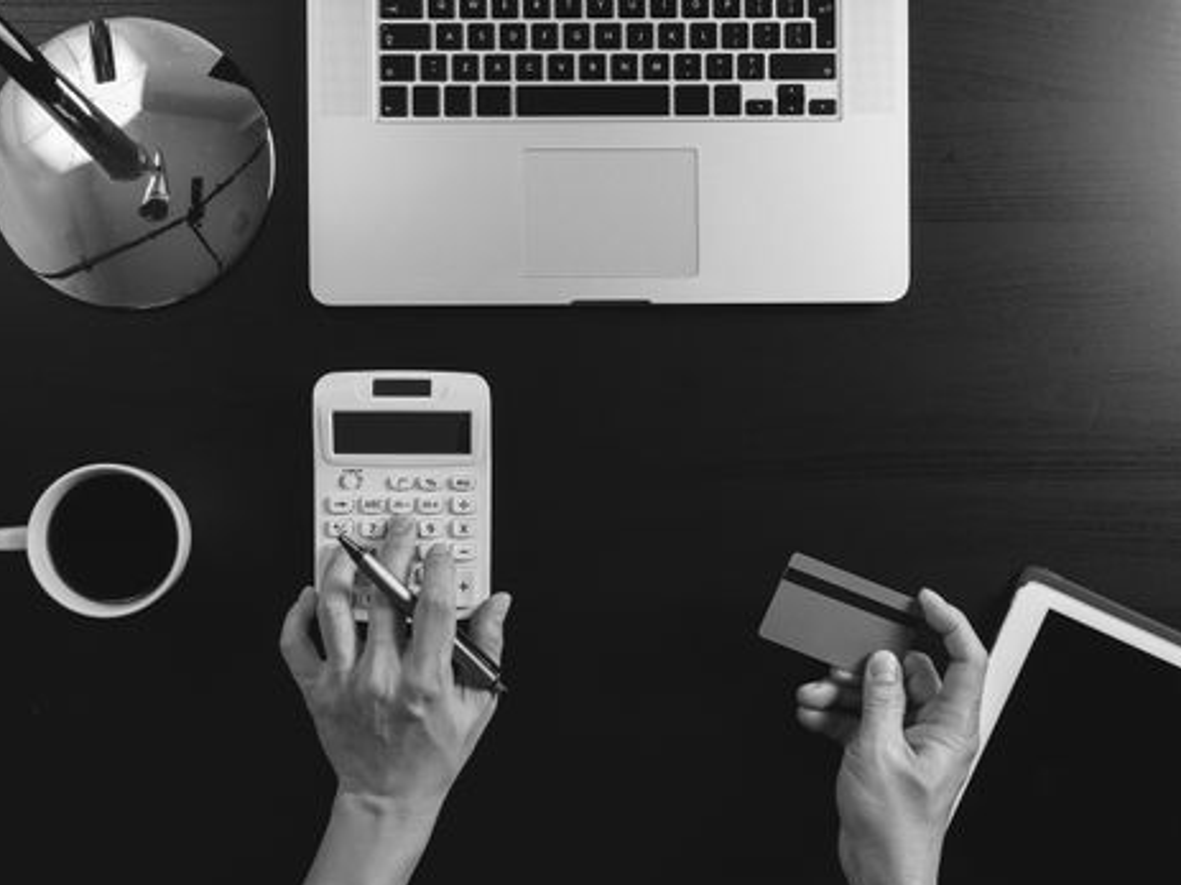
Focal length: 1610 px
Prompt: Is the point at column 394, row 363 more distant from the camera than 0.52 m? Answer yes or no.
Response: Yes

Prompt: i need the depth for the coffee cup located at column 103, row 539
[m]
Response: Around 0.95 m

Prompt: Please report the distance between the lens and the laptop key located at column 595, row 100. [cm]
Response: Around 95 cm

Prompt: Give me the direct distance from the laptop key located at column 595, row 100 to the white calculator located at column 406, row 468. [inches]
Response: Around 10 in

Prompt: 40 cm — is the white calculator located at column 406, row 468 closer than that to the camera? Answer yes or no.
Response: No

